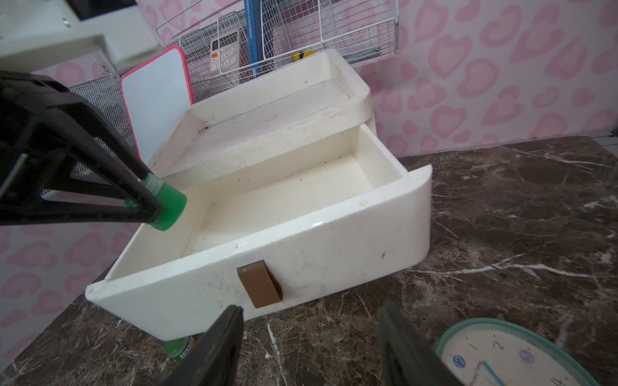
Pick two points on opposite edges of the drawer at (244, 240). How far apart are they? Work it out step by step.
Actual span ≈ 25.7 cm
Edges: (86, 291), (430, 182)
Span in pixels = √((430 − 86)² + (291 − 182)²) = 361 px
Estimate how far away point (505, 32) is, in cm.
39.4
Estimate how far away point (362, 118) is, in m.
0.21
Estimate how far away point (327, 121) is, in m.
0.21
